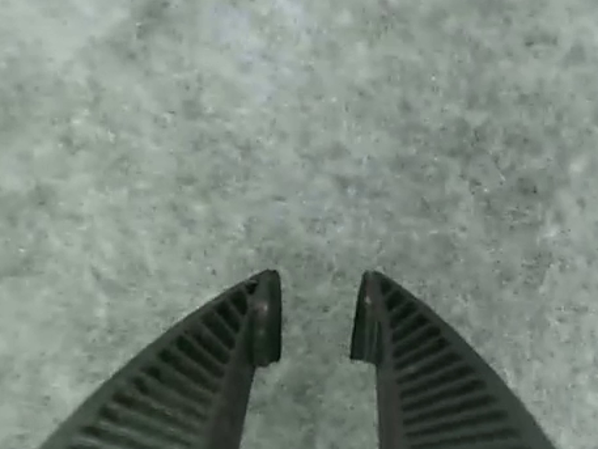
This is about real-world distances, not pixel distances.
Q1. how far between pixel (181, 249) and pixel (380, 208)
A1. 4.6 centimetres.

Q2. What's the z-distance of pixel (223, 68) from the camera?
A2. 12.8 centimetres.

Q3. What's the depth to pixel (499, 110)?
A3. 14.2 centimetres.

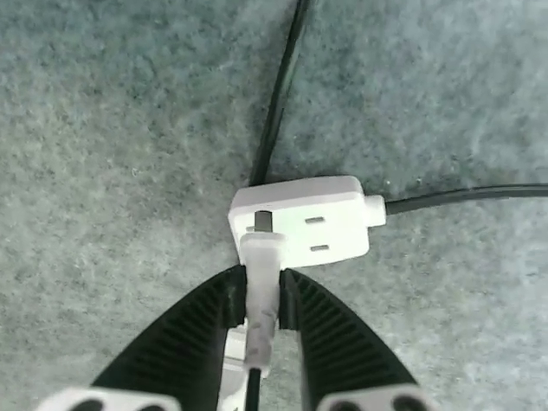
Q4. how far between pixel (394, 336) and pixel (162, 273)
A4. 11.5 centimetres.

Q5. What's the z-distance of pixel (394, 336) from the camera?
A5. 18.6 centimetres.

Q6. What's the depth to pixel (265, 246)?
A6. 12.7 centimetres.

